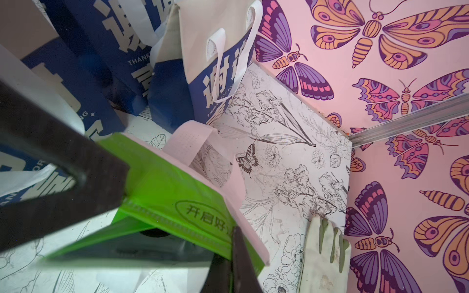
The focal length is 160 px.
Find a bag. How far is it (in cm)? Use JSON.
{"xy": [199, 58], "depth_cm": 19.5}
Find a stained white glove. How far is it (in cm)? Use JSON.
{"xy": [326, 264], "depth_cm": 40.5}
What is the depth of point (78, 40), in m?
0.22
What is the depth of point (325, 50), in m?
0.47
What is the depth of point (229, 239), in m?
0.08
